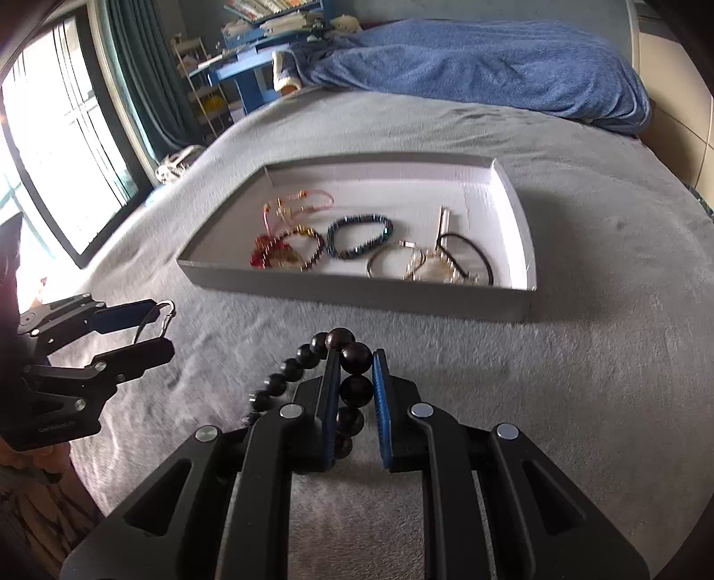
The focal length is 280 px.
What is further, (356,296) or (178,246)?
(178,246)

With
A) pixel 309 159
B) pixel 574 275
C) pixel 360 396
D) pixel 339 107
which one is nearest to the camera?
pixel 360 396

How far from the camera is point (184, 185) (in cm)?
42.8

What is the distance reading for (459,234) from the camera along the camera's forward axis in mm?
219

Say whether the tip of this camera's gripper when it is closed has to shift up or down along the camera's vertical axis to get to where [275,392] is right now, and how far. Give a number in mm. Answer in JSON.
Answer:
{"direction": "down", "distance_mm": 24}

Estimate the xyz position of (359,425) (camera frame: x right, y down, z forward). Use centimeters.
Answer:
(0.2, 5.8, 11.1)

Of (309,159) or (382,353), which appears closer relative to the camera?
(382,353)

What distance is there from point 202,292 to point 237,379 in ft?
0.359

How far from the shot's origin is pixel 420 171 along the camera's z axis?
0.930 feet

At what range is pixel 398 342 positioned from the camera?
0.565 ft

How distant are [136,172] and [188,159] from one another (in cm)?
64.1

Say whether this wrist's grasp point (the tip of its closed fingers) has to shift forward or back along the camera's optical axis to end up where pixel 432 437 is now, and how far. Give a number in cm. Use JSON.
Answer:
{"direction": "back", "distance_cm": 6.4}

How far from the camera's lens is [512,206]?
20.1 cm

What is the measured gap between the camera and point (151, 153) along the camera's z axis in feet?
4.414

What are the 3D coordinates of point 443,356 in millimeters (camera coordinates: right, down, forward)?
(55, 39, 160)

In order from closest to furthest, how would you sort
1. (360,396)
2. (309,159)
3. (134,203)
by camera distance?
(360,396)
(309,159)
(134,203)

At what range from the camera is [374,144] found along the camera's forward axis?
15.89 inches

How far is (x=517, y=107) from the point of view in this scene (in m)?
0.580

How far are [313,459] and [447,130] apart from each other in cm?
51.8

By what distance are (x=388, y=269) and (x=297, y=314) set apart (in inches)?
3.06

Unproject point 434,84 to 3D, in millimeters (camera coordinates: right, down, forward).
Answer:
(259, -666, 666)

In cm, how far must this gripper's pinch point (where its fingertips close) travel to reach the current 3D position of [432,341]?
6.3

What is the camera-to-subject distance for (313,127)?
526 millimetres

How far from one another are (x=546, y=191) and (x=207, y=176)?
0.553 m

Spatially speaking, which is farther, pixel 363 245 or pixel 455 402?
pixel 363 245

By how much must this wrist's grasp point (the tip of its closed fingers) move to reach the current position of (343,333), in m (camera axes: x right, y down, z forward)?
(-0.006, -0.018, 0.000)

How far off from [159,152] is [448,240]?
2.046 meters
